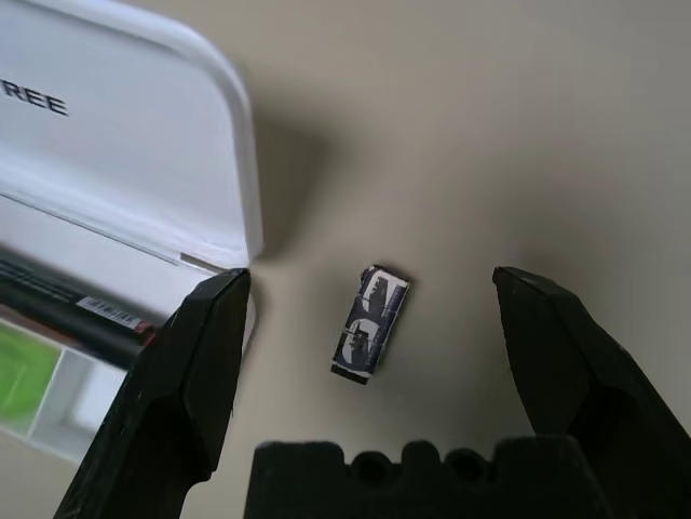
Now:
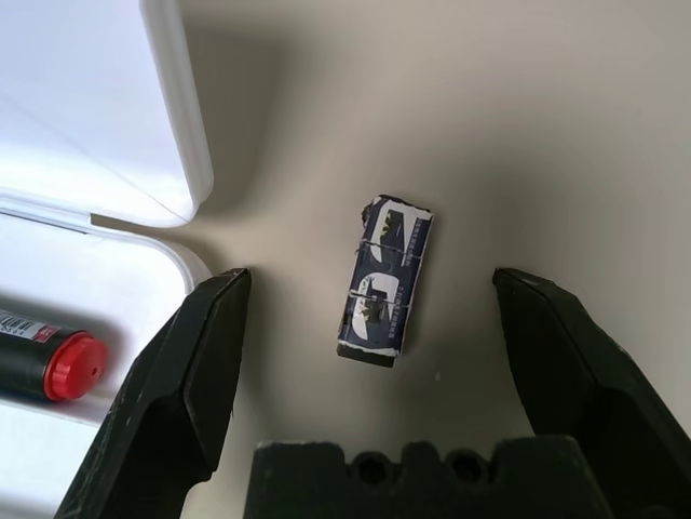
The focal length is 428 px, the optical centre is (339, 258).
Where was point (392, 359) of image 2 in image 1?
[366, 379]
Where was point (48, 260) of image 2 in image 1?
[149, 278]
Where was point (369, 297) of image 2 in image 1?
[356, 335]
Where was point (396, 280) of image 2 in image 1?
[377, 326]
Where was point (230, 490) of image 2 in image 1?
[246, 452]
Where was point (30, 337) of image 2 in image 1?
[133, 328]
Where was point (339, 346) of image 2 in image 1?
[332, 365]
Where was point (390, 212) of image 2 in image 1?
[379, 278]
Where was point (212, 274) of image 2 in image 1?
[254, 302]
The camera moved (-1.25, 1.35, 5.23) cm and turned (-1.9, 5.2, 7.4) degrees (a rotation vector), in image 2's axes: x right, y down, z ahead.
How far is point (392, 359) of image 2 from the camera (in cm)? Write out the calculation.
Same point in image 1: (366, 379)
Lens distortion: small
With the camera's turn undone = (366, 379) rotated by (1.9, -5.2, -7.4) degrees = (341, 362)
Parallax in x = 341 - 392 = -51 px
Pixels from centre = 341 - 339 = 2 px
Depth = (focal length * move right - pixels from centre * move ahead) / parallax = (428 * (-1.25) - 2 * 5.23) / (-51) = (-535 - 10.46) / (-51) = -545.46 / (-51) = 10.7 cm
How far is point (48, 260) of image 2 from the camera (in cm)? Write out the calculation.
Same point in image 1: (149, 278)
Lens distortion: small
With the camera's turn undone = (149, 278) rotated by (1.9, -5.2, -7.4) degrees = (104, 292)
Parallax in x = 104 - 48 = 56 px
Pixels from centre = 104 - 339 = -235 px
Depth = (focal length * move right - pixels from centre * move ahead) / parallax = (428 * (-1.25) - (-235) * 5.23) / 56 = (-535 - (-1229.05)) / 56 = 694.05 / 56 = 12.4 cm
